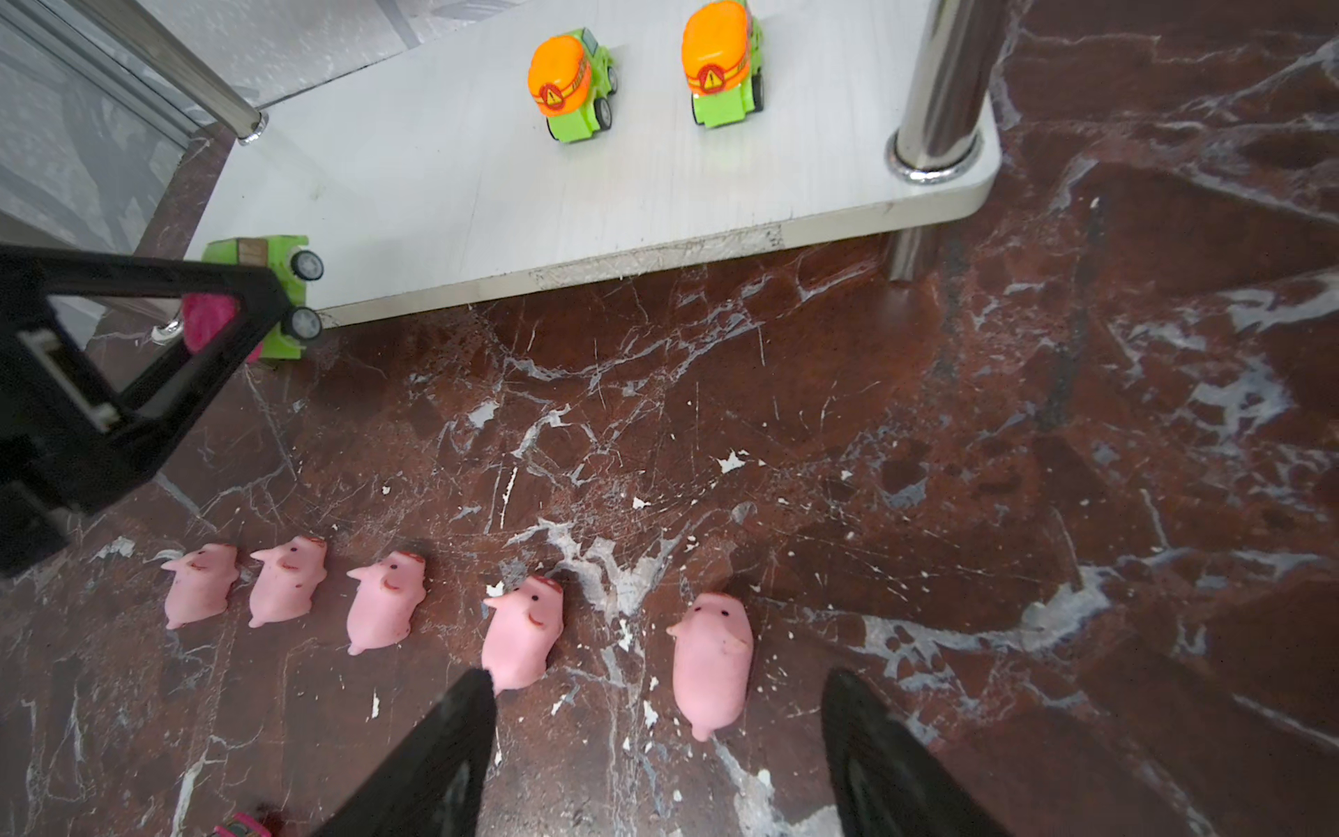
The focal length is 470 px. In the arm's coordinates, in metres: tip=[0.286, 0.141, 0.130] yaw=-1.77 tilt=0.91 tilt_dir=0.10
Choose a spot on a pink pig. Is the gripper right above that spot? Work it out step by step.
Pink pig: pixel (713, 635)
Where the gripper would land: (739, 661)
Gap right in the image ~ -0.009 m
Gap up in the image ~ 0.009 m
Image right, in the arm's axes = (cos(yaw), sin(yaw)) = (cos(-1.77), sin(-1.77)) = (-0.198, -0.980)
Image up, in the arm's axes = (-sin(yaw), cos(yaw)) = (0.980, -0.198)
Move = gap right * image right + gap up * image up = -0.009 * (-0.198, -0.980) + 0.009 * (0.980, -0.198) = (0.011, 0.007) m
New position = tip + move = (0.286, 0.141) + (0.011, 0.007) = (0.297, 0.148) m
Distance to move = sqrt(0.011**2 + 0.007**2) = 0.013 m
Lined up (within 0.02 m)? 0.013 < 0.02, so yes
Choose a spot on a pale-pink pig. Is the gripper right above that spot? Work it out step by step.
Pale-pink pig: pixel (295, 562)
Where the gripper would land: (739, 661)
Gap right in the image ~ -0.255 m
Gap up in the image ~ 0.047 m
Image right, in the arm's axes = (cos(yaw), sin(yaw)) = (cos(-1.77), sin(-1.77)) = (-0.198, -0.980)
Image up, in the arm's axes = (-sin(yaw), cos(yaw)) = (0.980, -0.198)
Move = gap right * image right + gap up * image up = -0.255 * (-0.198, -0.980) + 0.047 * (0.980, -0.198) = (0.097, 0.241) m
New position = tip + move = (0.286, 0.141) + (0.097, 0.241) = (0.383, 0.382) m
Distance to move = sqrt(0.097**2 + 0.241**2) = 0.260 m
Lined up (within 0.02 m)? 0.260 >= 0.02, so no
